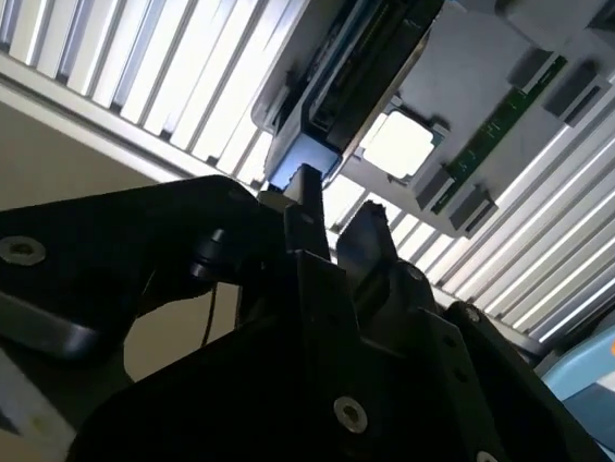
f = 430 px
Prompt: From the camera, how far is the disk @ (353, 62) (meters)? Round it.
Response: In camera coordinates, the disk @ (353, 62) has a depth of 0.16m.

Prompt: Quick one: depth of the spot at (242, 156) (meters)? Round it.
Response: Relative to the camera, the spot at (242, 156) sits at a depth of 0.35m.

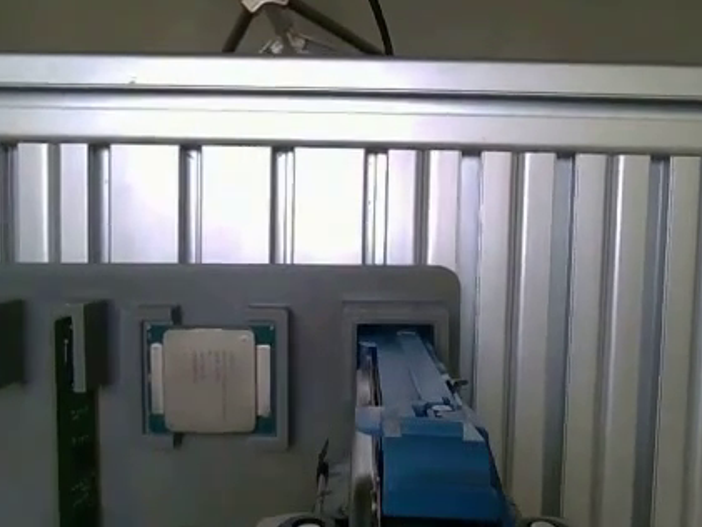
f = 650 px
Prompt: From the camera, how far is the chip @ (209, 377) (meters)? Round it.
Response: In camera coordinates, the chip @ (209, 377) has a depth of 0.26m.

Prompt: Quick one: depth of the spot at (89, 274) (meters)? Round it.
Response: Relative to the camera, the spot at (89, 274) sits at a depth of 0.27m.

